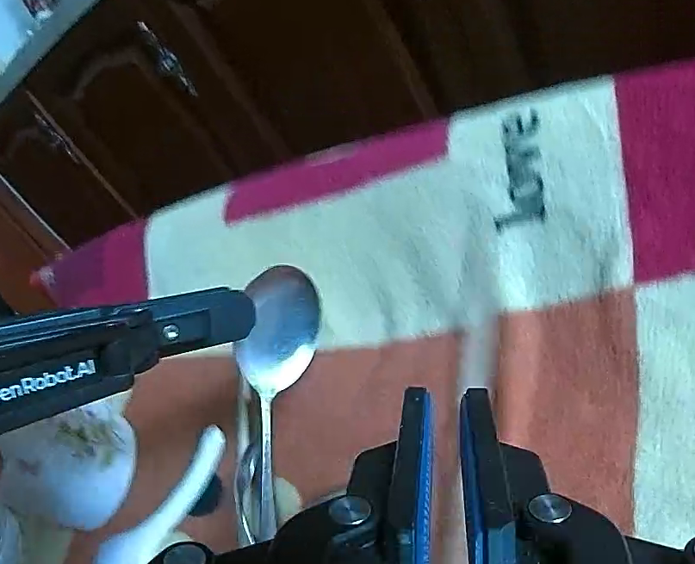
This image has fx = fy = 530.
Estimate the distance from the camera to the white ceramic spoon seen at (171, 509). Report lengths in cm. Return JSON. Answer: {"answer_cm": 26.5}
The surface at (567, 1) or the white floral cup seen at (72, 457), farther from camera? Return JSON. Answer: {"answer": "surface at (567, 1)"}
What distance is there between the white ceramic spoon seen at (171, 509) and the surface at (328, 3)? Report lengths in cm. Return JSON. Answer: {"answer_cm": 57.8}
